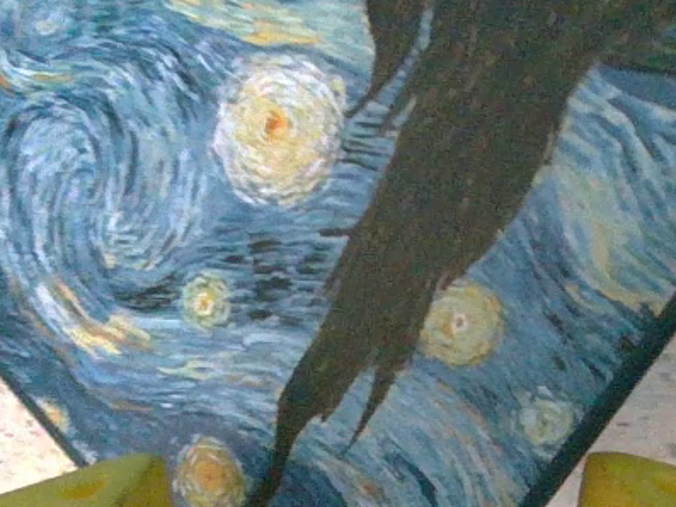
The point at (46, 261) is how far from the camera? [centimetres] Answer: 12.2 cm.
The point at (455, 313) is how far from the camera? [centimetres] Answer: 8.8 cm.
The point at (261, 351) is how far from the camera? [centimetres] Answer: 10.1 cm.
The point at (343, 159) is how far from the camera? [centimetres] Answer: 9.6 cm.
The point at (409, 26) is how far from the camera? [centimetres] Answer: 9.1 cm.
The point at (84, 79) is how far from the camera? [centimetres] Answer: 11.9 cm.
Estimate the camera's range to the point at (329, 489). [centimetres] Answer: 9.7 cm.
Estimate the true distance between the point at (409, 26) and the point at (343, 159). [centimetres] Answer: 2.1 cm.
